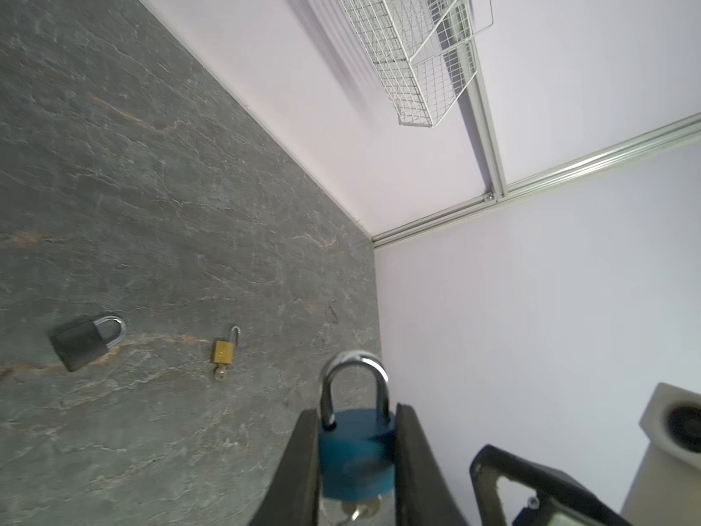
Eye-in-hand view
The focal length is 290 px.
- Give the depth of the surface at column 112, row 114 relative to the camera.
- Approximately 33.7 cm.
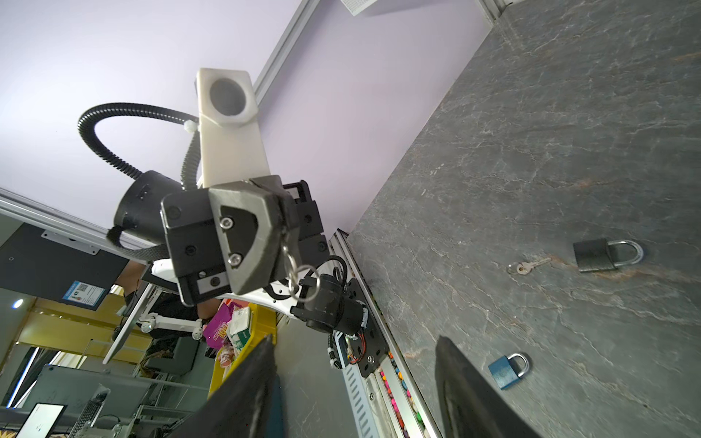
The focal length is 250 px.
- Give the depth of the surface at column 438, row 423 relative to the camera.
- Approximately 7.8 cm.
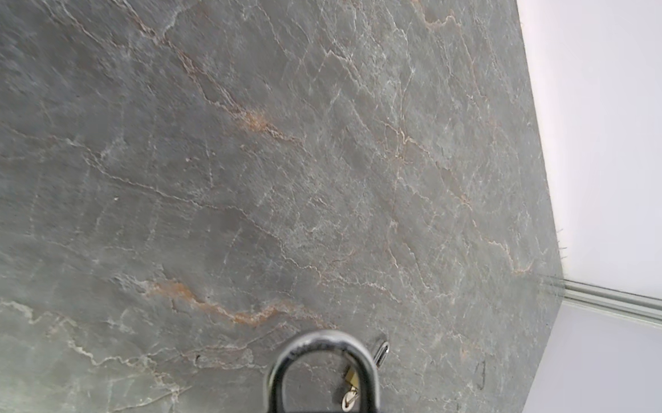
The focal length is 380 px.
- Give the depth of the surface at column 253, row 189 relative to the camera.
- Approximately 23.1 cm.
